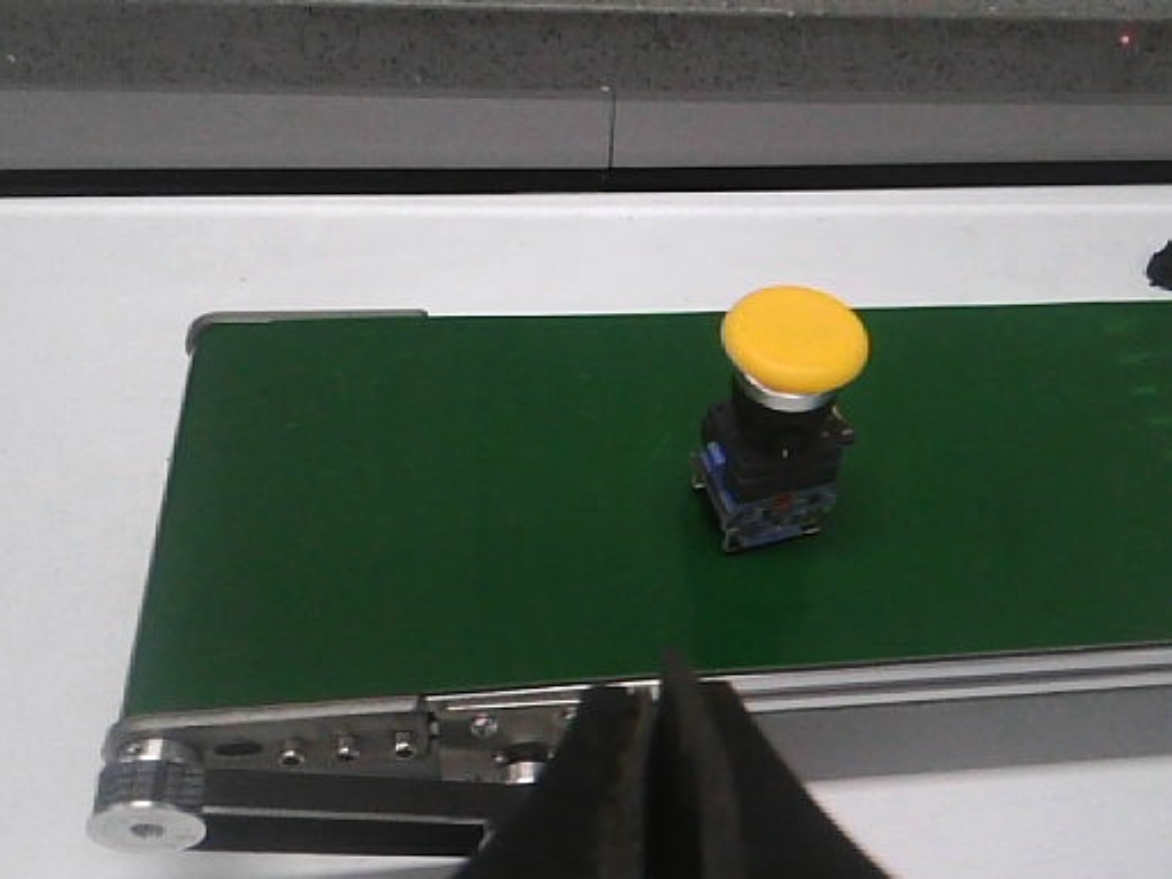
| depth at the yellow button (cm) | 28.8 |
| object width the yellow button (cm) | 3.8 |
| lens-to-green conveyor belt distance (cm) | 34.1 |
